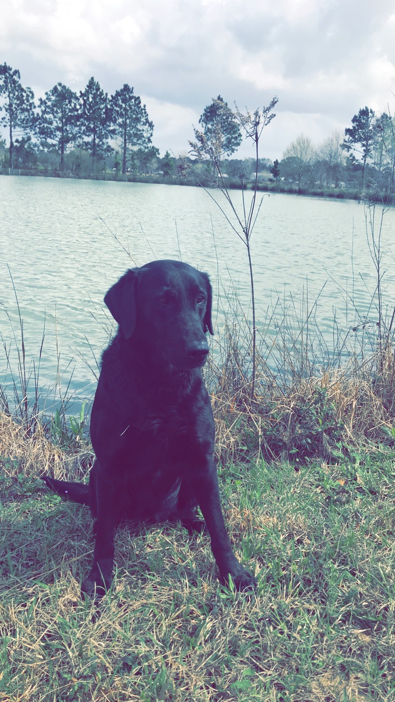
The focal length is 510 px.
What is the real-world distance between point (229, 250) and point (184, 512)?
12.0 m

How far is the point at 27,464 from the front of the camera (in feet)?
11.0

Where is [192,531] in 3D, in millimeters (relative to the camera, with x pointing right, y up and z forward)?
(-26, -944, 2689)

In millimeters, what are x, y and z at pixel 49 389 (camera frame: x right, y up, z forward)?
(-1513, -390, 5246)

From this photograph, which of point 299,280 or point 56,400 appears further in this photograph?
point 299,280

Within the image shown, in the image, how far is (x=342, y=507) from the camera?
2881 mm

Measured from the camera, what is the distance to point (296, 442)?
141 inches

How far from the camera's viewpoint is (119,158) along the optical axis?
65375 millimetres

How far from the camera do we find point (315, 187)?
5794 cm

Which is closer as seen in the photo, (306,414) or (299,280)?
(306,414)

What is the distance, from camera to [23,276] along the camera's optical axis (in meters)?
9.97

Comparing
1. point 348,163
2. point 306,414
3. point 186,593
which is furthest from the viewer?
point 348,163

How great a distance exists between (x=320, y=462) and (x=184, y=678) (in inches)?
74.9

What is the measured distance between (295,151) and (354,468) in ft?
235

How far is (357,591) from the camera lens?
222 centimetres

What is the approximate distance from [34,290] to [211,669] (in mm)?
8204

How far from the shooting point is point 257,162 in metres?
3.73

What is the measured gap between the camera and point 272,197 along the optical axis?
49.4m

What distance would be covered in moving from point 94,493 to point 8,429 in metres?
1.33

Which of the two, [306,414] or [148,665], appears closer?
[148,665]

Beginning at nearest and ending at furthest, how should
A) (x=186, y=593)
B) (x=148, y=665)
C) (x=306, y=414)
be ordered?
(x=148, y=665) → (x=186, y=593) → (x=306, y=414)

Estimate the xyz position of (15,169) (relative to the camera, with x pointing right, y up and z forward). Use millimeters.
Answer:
(-21509, 21447, 60594)

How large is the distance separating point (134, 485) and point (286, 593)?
0.82 meters
